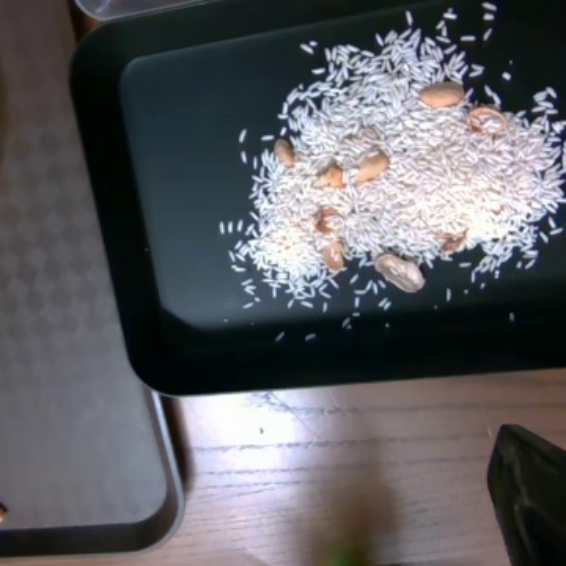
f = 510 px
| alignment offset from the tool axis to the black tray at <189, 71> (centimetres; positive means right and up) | [-2, 6] |
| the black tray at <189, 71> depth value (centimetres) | 26 |
